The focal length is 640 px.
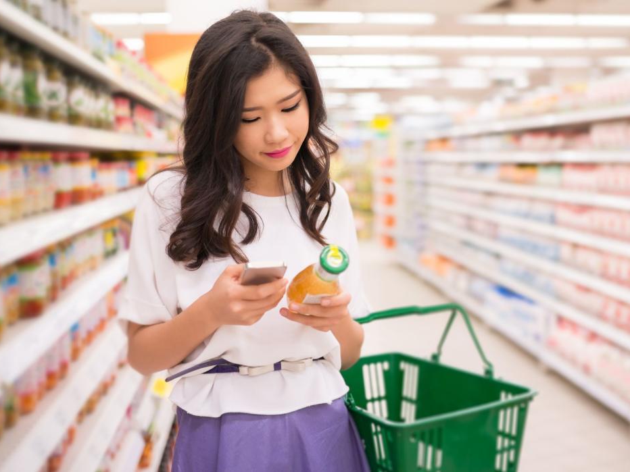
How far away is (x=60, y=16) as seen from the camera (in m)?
1.78

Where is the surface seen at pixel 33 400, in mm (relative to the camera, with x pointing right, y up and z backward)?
(-661, -387, -1515)

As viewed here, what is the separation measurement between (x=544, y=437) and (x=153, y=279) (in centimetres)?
309

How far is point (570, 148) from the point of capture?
5.02 m

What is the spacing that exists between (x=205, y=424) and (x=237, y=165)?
0.56 m

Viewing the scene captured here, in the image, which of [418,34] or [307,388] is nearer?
[307,388]

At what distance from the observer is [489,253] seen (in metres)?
6.73

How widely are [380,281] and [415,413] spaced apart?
6788mm

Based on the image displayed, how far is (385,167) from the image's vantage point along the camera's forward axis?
11169mm

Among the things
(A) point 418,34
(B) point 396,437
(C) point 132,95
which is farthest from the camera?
(A) point 418,34

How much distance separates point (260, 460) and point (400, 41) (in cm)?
1175

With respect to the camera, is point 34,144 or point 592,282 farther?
point 592,282

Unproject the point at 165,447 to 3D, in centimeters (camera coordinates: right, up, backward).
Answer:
(-72, -102, -311)

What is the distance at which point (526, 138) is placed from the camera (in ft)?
19.1

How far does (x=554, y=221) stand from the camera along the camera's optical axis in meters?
5.24

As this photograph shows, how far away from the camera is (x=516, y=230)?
236 inches

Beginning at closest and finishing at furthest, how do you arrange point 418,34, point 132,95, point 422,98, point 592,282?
point 132,95 < point 592,282 < point 418,34 < point 422,98

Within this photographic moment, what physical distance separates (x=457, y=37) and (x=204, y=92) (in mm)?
11474

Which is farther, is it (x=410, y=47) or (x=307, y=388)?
(x=410, y=47)

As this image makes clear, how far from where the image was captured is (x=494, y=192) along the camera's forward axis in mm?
6647

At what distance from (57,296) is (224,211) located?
0.67m

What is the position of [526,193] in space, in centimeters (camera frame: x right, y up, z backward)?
(185, 37, -560)

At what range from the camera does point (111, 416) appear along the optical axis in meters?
2.06
